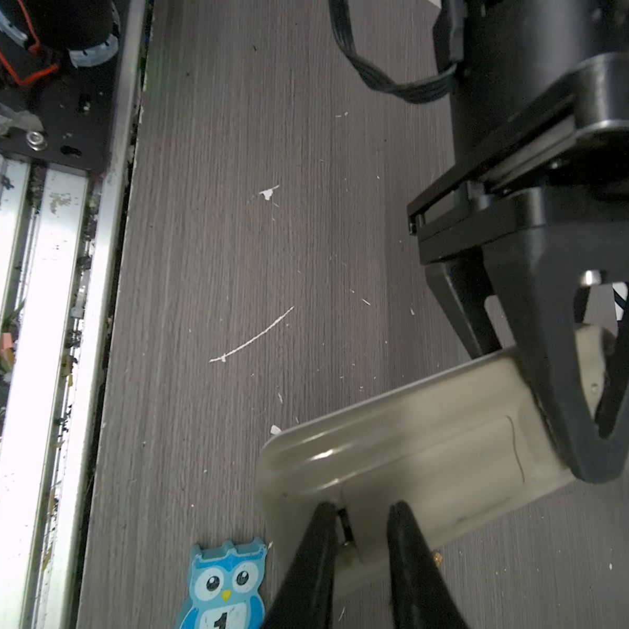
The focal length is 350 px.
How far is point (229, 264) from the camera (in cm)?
28.5
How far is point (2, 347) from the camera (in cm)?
20.9
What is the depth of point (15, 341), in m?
0.21
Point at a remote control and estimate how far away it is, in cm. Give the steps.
Pixel: (429, 452)
Endpoints: (266, 533), (541, 414)
Span in the image = √((541 − 266)² + (533 − 414)²) = 300 px
Real span ≈ 8.8 cm
Depth = focal length × real span ÷ span in the image = 350 × 8.8 ÷ 300 = 10.3 cm
